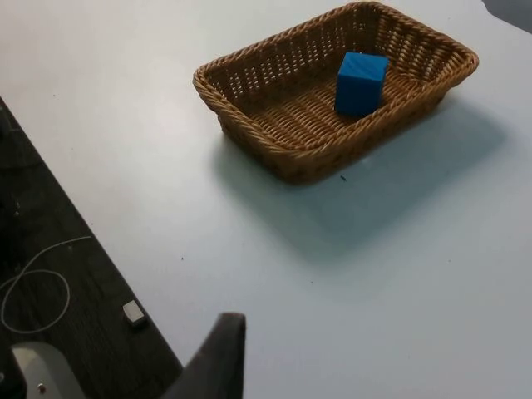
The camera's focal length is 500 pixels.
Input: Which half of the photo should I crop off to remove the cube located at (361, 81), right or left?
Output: right
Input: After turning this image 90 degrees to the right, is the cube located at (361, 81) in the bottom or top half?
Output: bottom
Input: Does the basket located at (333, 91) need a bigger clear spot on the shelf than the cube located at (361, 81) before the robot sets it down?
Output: yes
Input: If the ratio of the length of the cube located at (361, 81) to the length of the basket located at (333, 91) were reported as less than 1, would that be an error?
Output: no
